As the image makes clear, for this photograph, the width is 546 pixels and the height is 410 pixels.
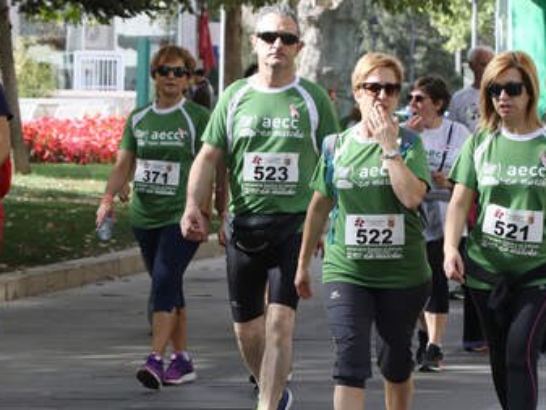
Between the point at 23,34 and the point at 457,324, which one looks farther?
the point at 23,34

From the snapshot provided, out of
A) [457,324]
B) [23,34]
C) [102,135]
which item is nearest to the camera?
[457,324]

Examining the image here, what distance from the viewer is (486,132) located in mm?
8949

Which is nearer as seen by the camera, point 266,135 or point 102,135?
point 266,135

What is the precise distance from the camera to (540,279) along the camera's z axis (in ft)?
28.0

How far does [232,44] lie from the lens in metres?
36.9

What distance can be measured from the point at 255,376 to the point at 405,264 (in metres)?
1.85

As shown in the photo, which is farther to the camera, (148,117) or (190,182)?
(148,117)

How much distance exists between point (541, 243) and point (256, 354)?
1.83m

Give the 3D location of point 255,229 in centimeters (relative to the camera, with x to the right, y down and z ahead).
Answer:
(-8, 10, 963)

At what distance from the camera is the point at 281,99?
962cm

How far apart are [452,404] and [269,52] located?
235cm

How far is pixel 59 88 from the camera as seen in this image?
2442 inches

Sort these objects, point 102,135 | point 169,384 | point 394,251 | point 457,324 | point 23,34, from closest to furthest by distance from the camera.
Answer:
point 394,251, point 169,384, point 457,324, point 102,135, point 23,34

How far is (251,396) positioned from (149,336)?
308 centimetres

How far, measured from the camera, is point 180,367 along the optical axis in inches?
465

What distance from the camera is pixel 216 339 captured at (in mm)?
14063

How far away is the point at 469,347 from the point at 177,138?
2.38 metres

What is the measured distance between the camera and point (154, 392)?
11369mm

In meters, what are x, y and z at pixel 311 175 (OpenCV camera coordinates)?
(0.17, -0.13, 9.69)

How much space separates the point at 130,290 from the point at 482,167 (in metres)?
8.86

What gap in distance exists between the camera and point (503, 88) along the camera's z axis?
8.73 meters

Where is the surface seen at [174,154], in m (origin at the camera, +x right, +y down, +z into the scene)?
(-0.53, -0.27, 12.08)
